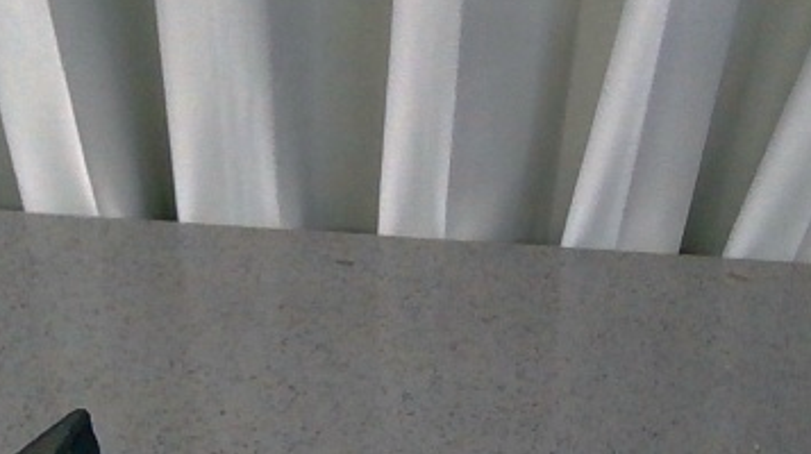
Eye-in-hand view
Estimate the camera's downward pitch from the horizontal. 29°
